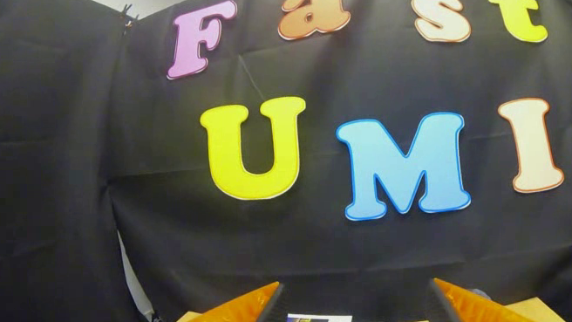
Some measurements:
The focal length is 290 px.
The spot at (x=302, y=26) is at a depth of 84 centimeters.
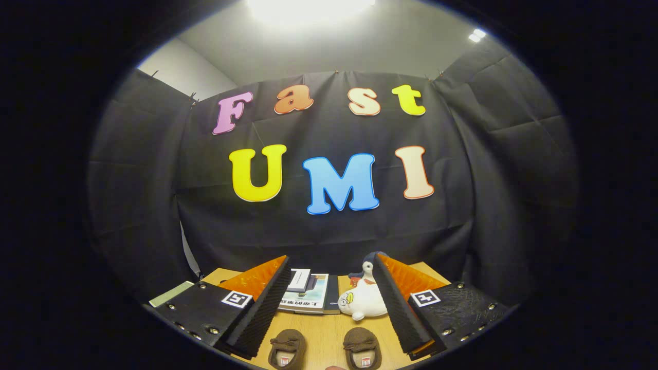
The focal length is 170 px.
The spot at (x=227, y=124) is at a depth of 84 centimeters.
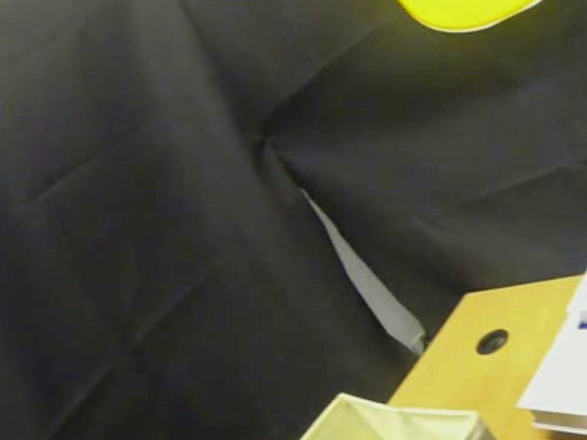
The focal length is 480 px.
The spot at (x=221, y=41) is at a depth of 109 centimeters.
